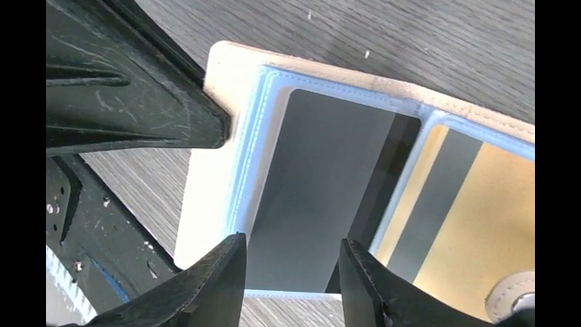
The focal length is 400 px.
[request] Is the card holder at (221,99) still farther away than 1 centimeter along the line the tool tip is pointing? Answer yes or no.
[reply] yes
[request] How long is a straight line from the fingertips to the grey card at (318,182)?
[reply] approximately 2.6 centimeters
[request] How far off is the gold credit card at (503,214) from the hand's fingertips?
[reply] approximately 7.9 centimeters
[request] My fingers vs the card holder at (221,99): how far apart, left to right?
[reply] 2.2 centimeters to the left
